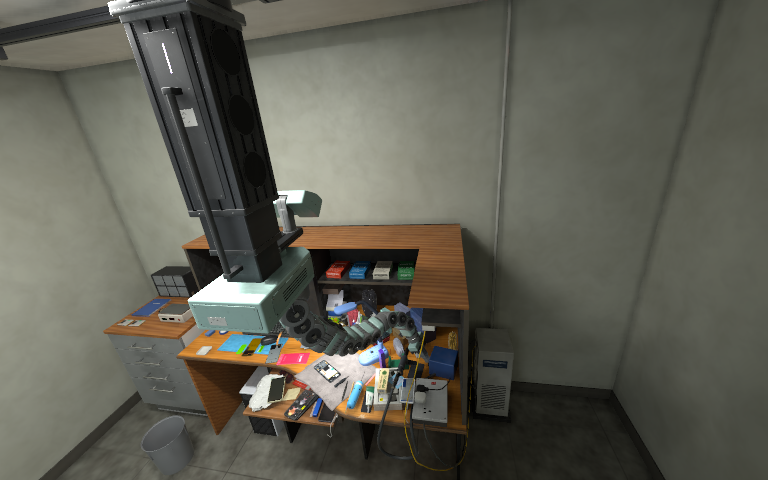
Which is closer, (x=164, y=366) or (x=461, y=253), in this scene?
(x=461, y=253)

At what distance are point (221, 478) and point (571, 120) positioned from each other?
2.951 m

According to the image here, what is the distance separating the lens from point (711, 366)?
133.3 centimetres

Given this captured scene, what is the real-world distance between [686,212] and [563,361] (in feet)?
3.992

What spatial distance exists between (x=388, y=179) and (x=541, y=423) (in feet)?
6.400

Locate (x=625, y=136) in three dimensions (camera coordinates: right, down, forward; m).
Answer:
(1.241, -0.532, 1.541)

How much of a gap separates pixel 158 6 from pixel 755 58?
1.926 m

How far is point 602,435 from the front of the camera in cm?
194.5

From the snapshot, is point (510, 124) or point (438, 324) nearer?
point (438, 324)

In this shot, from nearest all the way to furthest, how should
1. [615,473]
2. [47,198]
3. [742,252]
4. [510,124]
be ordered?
[742,252] → [510,124] → [615,473] → [47,198]

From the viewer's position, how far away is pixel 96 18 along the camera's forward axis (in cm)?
104.7

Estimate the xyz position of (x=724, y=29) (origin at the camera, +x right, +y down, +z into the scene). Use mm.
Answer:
(1434, -886, 1262)

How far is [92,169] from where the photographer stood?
86.87 inches

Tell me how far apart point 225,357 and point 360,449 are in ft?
3.511

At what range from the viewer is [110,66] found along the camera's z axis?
6.323 feet

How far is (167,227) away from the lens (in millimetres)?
2351

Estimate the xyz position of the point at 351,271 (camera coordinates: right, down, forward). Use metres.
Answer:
(-0.205, 0.199, 1.889)

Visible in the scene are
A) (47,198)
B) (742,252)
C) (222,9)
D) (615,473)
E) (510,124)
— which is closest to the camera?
(222,9)

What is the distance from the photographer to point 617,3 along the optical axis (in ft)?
4.434

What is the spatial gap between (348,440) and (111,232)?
237.5 cm

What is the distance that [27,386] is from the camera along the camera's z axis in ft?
6.102

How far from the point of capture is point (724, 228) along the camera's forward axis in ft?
4.157

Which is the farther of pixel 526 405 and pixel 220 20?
pixel 526 405
